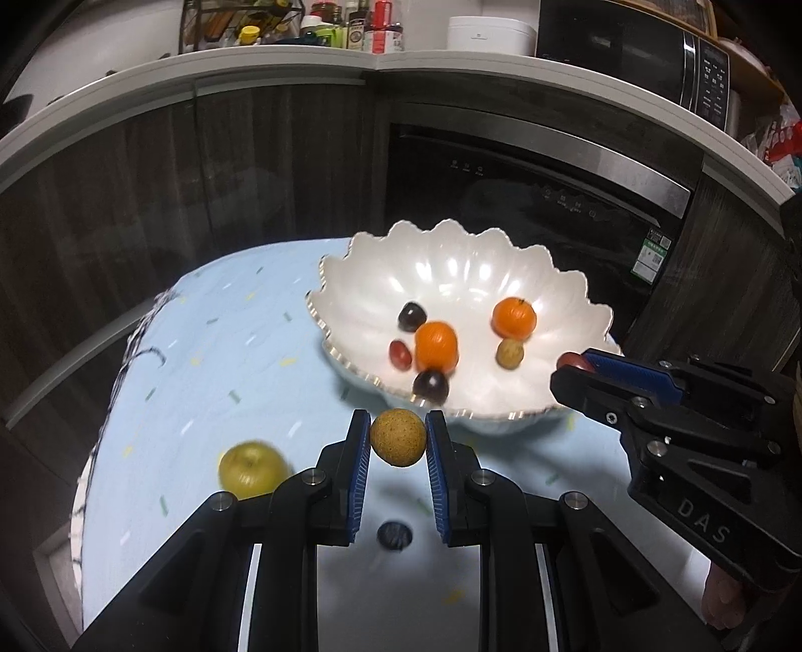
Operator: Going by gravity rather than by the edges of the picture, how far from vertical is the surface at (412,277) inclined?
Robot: 50 degrees.
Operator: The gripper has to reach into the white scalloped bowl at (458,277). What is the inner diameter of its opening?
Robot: 10.7 inches.
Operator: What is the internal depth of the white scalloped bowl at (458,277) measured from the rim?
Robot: 2.4 inches.
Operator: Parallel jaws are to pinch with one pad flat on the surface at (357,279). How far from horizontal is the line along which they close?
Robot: 37 degrees.
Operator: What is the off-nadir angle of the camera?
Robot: 50 degrees.
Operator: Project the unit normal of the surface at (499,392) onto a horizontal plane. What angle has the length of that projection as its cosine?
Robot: 83 degrees.
